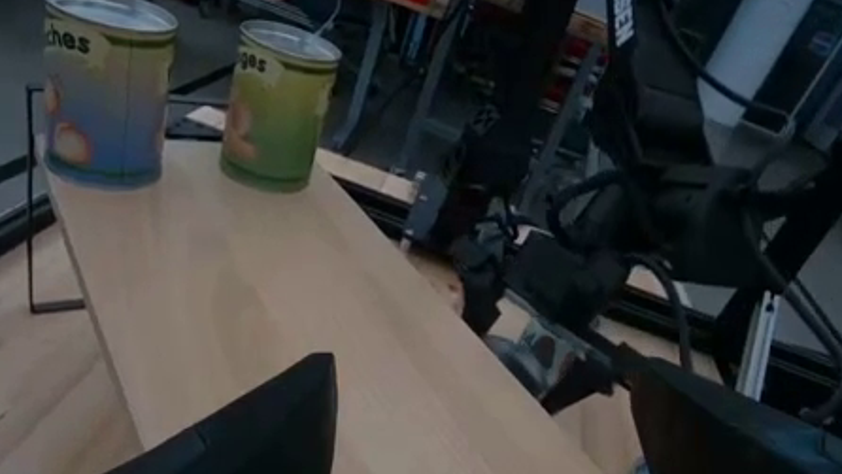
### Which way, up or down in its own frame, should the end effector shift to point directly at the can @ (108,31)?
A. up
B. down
A. up

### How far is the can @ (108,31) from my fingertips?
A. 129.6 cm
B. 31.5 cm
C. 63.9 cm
B. 31.5 cm

